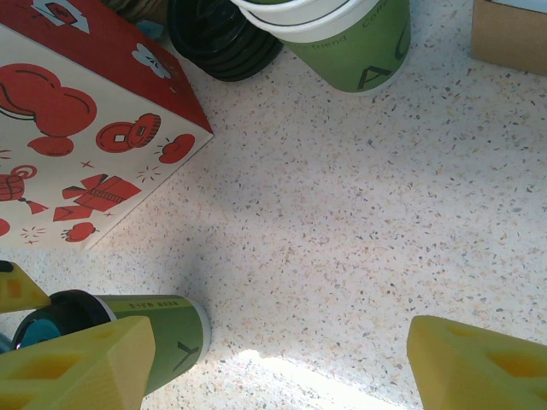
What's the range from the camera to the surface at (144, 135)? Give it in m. Around 0.268 metres.
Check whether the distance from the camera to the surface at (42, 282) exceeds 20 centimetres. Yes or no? Yes
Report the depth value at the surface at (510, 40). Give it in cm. Roughly 17.9 centimetres.
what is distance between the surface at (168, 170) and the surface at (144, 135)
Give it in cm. That's roughly 5.9 centimetres.
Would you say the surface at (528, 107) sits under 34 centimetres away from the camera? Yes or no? Yes
